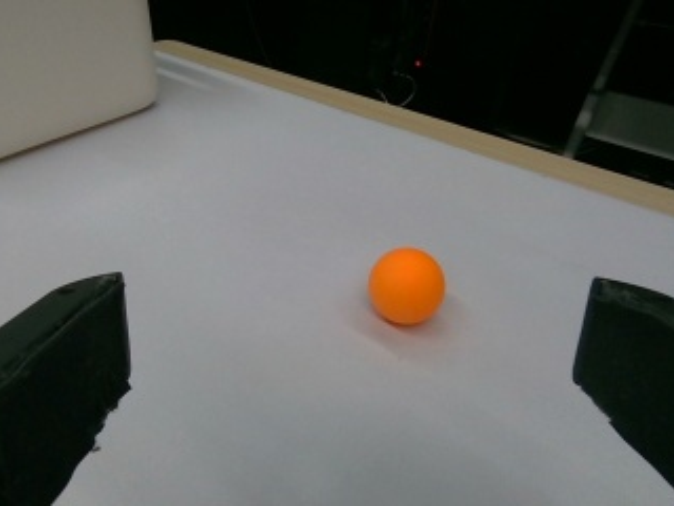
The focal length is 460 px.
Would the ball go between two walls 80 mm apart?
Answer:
Yes
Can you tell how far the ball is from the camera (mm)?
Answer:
Roughly 222 mm
